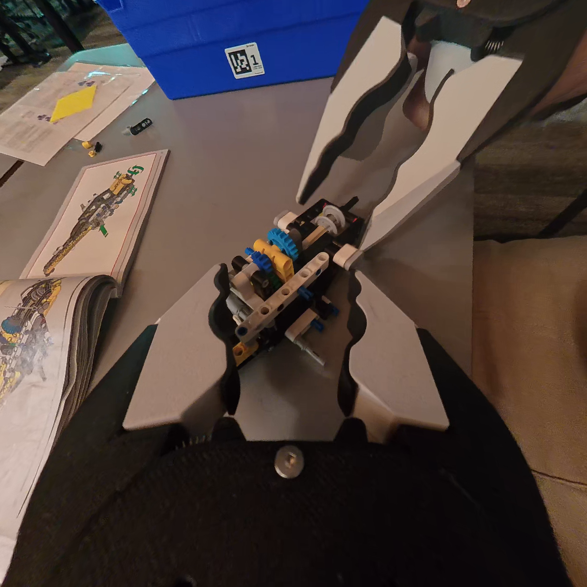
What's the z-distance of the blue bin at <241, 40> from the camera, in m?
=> 0.273 m
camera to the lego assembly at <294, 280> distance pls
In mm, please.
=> 138 mm
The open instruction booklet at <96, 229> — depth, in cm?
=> 25.9 cm
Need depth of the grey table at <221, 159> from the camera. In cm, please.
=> 27.1 cm
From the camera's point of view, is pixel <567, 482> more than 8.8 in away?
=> no
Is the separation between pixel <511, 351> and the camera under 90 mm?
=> no
